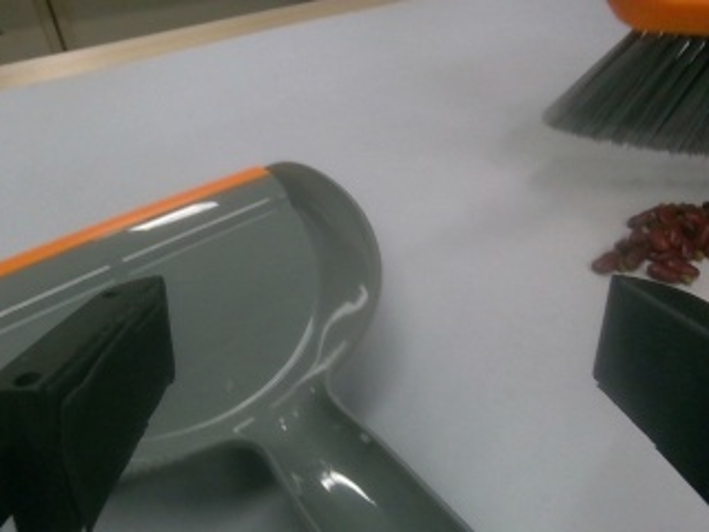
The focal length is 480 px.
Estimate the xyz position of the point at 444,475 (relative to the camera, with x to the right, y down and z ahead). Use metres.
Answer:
(0.029, 0.069, 0.159)

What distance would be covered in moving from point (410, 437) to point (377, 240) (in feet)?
0.334

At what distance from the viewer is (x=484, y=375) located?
0.617 feet

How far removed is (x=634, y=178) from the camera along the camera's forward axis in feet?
0.975

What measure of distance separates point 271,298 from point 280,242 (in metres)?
0.034

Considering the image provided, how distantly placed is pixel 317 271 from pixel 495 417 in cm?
9.6

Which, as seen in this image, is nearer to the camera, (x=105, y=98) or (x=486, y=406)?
(x=486, y=406)

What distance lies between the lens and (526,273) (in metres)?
0.230

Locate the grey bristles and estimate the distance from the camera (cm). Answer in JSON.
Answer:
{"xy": [674, 105], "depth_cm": 24.6}

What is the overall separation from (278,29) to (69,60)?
183 mm

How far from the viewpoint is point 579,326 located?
0.688 ft

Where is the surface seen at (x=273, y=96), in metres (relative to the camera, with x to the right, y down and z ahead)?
(-0.058, -0.121, 0.338)

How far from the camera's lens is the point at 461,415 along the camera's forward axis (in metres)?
0.175

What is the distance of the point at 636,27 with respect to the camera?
234mm

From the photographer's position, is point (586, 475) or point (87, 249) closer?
point (586, 475)

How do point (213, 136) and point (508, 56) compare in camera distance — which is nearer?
point (213, 136)

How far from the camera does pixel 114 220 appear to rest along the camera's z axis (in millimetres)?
228

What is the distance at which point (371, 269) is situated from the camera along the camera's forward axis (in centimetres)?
22.0
